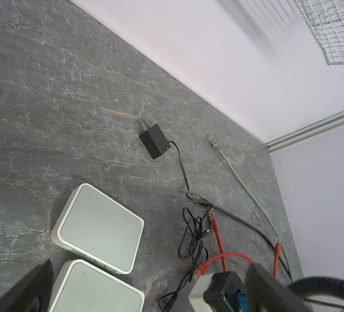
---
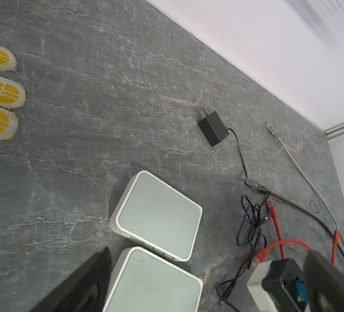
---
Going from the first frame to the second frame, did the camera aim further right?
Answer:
no
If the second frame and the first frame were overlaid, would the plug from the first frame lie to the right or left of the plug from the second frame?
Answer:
left
